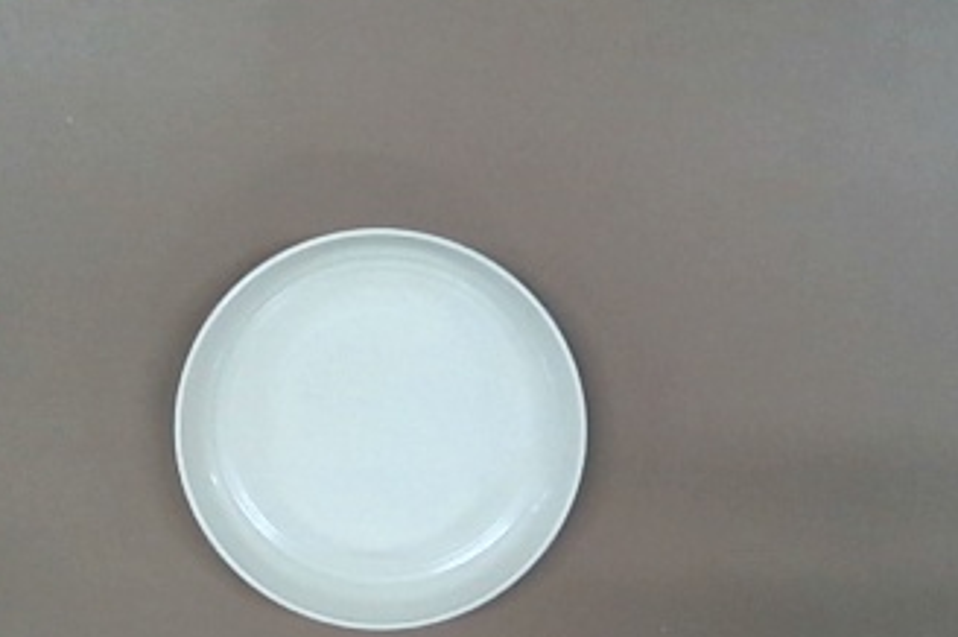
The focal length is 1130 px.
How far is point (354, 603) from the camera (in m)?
0.573
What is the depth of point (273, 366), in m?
0.557
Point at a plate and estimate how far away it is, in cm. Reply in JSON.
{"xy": [378, 413], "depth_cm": 56.4}
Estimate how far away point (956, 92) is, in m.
0.544
